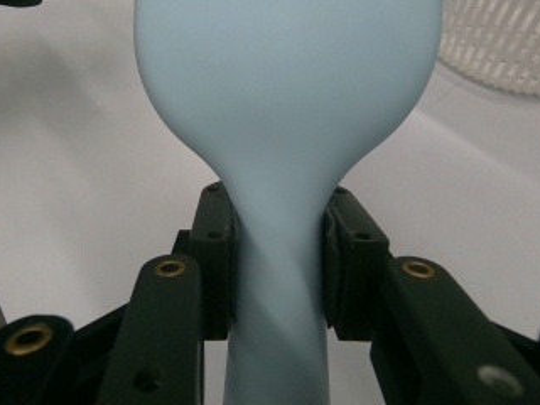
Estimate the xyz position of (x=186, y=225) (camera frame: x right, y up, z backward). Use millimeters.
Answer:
(-47, -13, -204)

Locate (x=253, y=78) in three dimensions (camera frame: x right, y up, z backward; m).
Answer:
(-0.003, 0.022, -0.065)

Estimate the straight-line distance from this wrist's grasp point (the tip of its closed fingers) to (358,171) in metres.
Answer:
0.120

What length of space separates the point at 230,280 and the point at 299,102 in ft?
0.130

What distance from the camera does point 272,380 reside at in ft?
0.278

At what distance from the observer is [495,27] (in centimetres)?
21.9

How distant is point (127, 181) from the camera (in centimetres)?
22.3

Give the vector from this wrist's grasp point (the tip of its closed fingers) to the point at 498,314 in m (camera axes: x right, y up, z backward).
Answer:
(0.102, -0.044, -0.060)

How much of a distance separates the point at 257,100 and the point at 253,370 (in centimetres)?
6.1

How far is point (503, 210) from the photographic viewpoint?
0.200 meters

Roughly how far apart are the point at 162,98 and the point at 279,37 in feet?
0.081

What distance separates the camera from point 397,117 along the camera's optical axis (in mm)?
74

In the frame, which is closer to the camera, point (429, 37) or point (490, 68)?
point (429, 37)

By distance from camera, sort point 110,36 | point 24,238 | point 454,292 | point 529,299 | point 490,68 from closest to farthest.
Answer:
1. point 454,292
2. point 529,299
3. point 24,238
4. point 490,68
5. point 110,36

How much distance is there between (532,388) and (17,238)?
24.1cm

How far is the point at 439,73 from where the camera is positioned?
259mm

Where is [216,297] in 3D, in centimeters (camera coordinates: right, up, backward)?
(-1.1, -2.0, -7.5)

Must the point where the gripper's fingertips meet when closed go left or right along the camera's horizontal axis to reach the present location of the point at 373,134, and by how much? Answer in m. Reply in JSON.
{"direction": "right", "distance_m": 0.020}

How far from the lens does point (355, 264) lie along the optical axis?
0.248 ft

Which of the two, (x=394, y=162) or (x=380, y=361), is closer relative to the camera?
(x=380, y=361)

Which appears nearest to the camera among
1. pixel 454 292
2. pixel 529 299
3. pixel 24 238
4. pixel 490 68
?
pixel 454 292

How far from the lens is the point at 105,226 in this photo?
20.7cm

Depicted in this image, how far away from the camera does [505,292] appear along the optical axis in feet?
0.581

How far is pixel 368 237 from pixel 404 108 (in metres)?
0.026

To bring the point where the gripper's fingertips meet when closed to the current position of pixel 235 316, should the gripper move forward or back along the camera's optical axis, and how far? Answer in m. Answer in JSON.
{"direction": "back", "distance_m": 0.026}

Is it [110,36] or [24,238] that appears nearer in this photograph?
[24,238]

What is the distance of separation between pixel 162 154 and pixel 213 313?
0.175m
